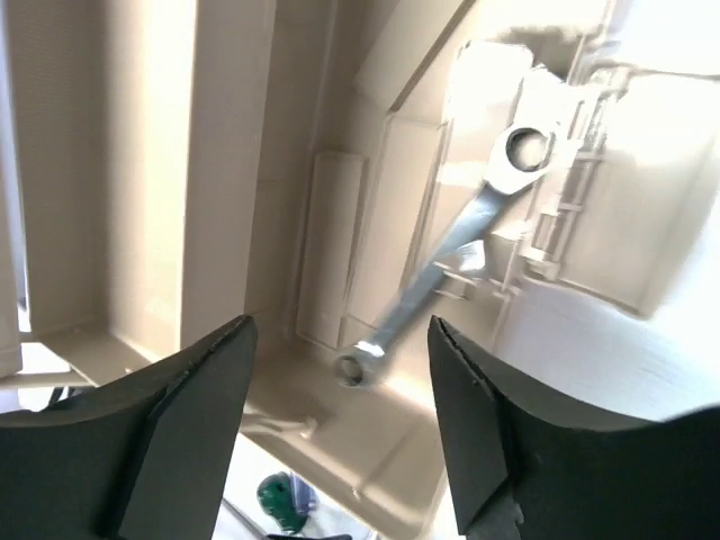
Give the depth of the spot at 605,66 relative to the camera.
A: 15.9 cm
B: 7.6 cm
A
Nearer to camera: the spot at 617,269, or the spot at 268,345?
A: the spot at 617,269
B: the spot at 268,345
A
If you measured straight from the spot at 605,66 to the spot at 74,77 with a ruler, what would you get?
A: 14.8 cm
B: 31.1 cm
B
